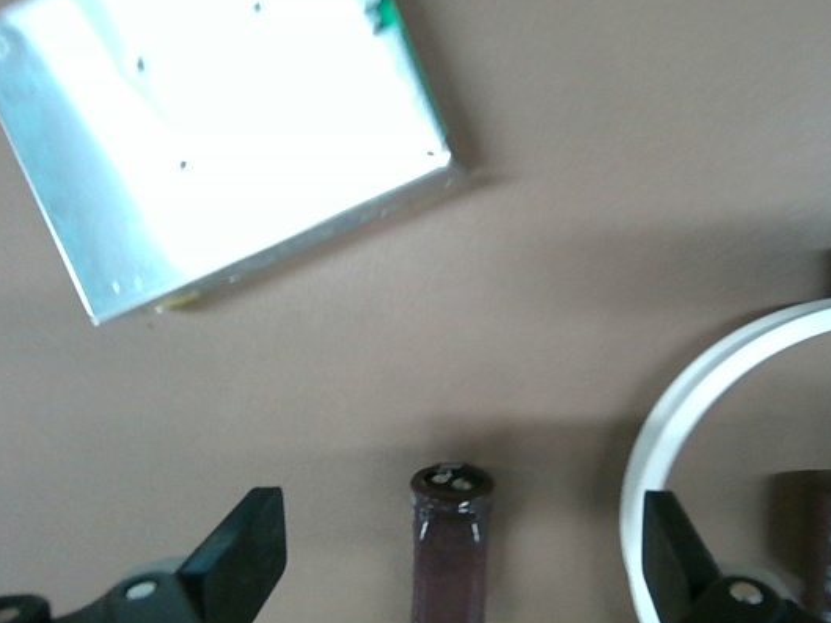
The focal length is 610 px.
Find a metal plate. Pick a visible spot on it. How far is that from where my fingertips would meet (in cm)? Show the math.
Where the fingertips would meet: at (463, 522), depth ≈ 16.4 cm
Metal plate: at (214, 98), depth ≈ 18.6 cm
Forward = object depth - fingertip depth = 18.6 - 16.4 = 2.2 cm
Right of the fingertips ≈ -7.8 cm
Down from the fingertips ≈ -12.2 cm
Distance = √(forward² + right² + down²) = √(2.2² + (-7.8)² + (-12.2)²) = 14.6 cm
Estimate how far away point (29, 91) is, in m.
0.190
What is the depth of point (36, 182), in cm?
19.3
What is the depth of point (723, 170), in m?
0.211
